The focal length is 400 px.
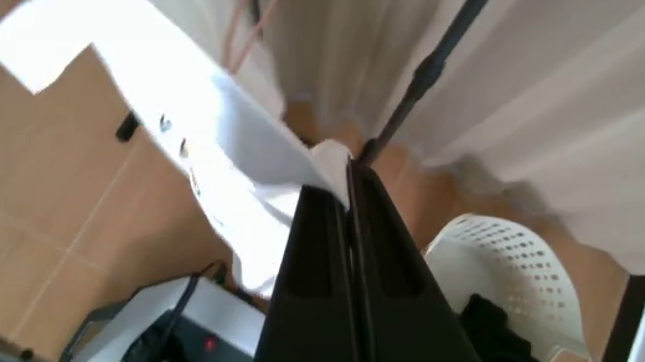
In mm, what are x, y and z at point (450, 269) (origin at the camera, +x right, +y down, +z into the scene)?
(417, 288, 1309)

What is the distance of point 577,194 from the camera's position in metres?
1.113

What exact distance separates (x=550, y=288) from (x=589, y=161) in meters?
0.369

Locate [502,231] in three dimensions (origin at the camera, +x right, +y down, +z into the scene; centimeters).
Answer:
(49.2, 13.7, 110.5)

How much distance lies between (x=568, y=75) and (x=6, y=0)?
1767 mm

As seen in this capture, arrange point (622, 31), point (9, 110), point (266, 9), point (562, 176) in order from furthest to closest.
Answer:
point (9, 110), point (562, 176), point (266, 9), point (622, 31)

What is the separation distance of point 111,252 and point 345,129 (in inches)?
34.00

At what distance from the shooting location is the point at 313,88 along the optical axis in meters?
1.299

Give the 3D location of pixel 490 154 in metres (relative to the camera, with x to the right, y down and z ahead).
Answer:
(0.482, -0.076, 1.165)

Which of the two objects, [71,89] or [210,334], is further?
[71,89]

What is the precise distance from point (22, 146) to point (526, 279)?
1.631 metres

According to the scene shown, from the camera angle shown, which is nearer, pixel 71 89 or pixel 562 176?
pixel 562 176

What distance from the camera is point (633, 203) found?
1.009 metres

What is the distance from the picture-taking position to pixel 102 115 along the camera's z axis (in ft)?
4.387

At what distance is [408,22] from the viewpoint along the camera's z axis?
0.800 metres

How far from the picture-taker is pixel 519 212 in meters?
1.400

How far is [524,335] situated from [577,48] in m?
0.836

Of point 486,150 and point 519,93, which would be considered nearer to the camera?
point 519,93

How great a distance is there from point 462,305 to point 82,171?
1.304 metres

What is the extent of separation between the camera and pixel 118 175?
1.296 meters

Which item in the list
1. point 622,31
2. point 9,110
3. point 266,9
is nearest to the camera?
point 622,31

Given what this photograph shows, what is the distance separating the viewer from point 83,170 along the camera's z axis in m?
1.287

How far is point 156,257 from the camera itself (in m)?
1.250
